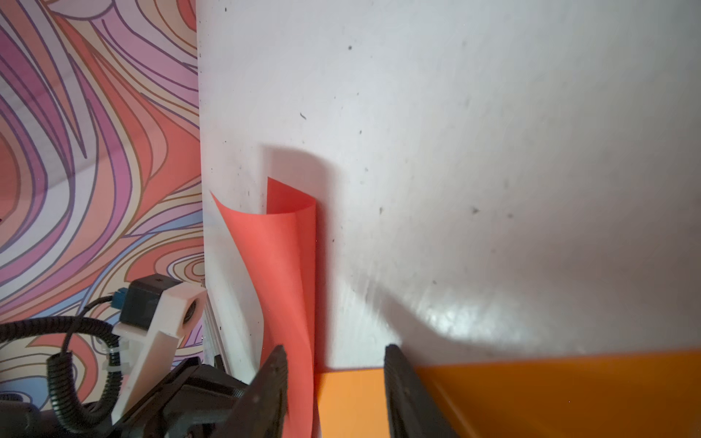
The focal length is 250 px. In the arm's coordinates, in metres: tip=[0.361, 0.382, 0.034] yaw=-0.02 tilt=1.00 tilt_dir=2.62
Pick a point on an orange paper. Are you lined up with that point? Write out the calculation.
Orange paper: at (530, 394)
Going straight down, the gripper lands at: (377, 342)
Gap right in the image ≈ 0.055 m
Gap up in the image ≈ 0.011 m (measured in the arm's xy plane; from this camera angle, the point appears below the landing spot)
Image right, in the arm's axes = (cos(yaw), sin(yaw)) = (cos(-0.02), sin(-0.02)) = (1.000, -0.020)
Image up, in the arm's axes = (-sin(yaw), cos(yaw)) = (0.020, 1.000)
Move = gap right × image right + gap up × image up = 0.055 × (1.000, -0.020) + 0.011 × (0.020, 1.000) = (0.055, 0.010) m
Target = tip + move = (0.361, 0.382) + (0.055, 0.010) = (0.416, 0.392) m
Length of the move = √(0.055² + 0.010²) = 0.056 m
Lined up (within 0.02 m)? 0.056 ≥ 0.02, so no
